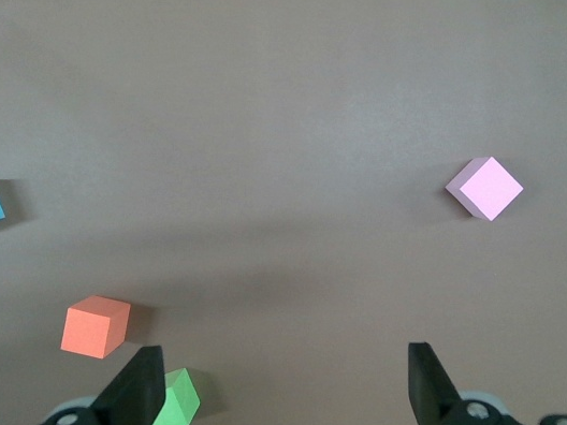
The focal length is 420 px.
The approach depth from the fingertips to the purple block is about 37 centimetres.
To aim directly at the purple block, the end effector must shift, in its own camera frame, up.
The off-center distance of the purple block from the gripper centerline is 23 centimetres to the right.
